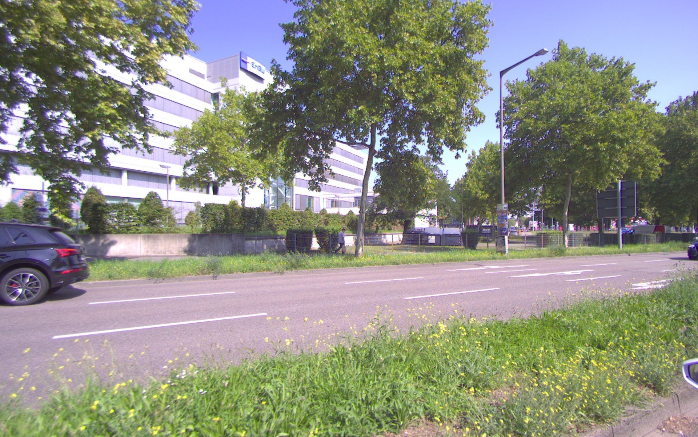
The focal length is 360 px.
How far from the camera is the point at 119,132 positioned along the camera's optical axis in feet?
35.4

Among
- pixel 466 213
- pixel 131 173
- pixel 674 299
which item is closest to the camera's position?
pixel 674 299

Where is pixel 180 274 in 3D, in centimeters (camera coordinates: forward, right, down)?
(1106, -530, 159)

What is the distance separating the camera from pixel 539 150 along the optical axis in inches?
888

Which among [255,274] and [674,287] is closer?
[674,287]

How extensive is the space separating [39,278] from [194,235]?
14193 millimetres

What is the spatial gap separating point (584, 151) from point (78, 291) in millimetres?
22573

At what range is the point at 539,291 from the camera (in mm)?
7945

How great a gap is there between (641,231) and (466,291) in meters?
51.3

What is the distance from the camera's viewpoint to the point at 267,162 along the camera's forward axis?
3762 cm

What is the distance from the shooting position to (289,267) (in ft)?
42.1

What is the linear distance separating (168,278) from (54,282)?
136 inches

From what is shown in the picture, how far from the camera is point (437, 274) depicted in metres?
11.8

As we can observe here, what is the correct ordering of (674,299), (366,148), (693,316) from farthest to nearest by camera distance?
(366,148), (674,299), (693,316)

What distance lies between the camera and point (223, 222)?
23377 mm

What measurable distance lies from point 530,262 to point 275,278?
1148 cm

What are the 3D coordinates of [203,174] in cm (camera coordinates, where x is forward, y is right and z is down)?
(3480, -1445, -431)

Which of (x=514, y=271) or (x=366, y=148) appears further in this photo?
(x=366, y=148)

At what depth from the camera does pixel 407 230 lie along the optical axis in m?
41.5

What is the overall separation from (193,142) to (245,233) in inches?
553

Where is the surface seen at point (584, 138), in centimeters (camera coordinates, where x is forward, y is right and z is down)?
(2103, 1366, -467)

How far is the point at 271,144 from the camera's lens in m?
18.5

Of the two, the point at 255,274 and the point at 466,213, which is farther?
the point at 466,213
